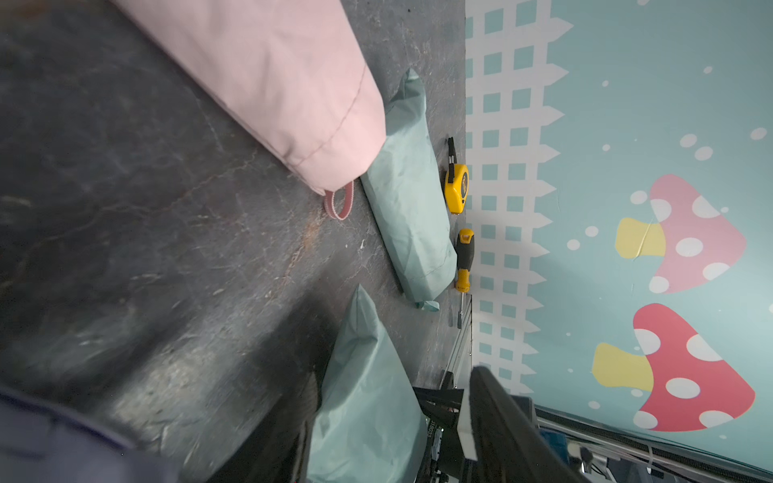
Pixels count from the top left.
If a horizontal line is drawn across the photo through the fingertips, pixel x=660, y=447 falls below it.
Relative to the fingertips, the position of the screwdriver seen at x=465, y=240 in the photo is higher.
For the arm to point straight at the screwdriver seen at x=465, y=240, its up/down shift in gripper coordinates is 13 centimetres down.
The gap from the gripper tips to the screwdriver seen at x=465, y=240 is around 39 centimetres.
